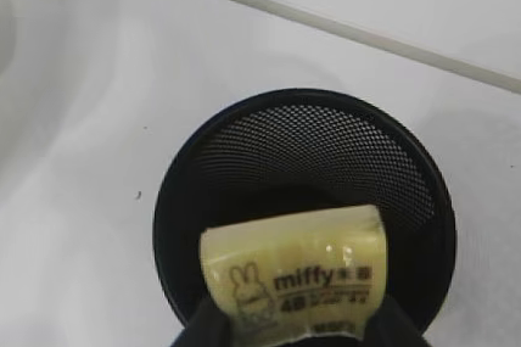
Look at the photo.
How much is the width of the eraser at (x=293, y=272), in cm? approx. 3.2 centimetres
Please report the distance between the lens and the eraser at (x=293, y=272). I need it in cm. approx. 10.4 centimetres
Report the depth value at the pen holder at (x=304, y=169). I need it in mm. approx. 238 millimetres
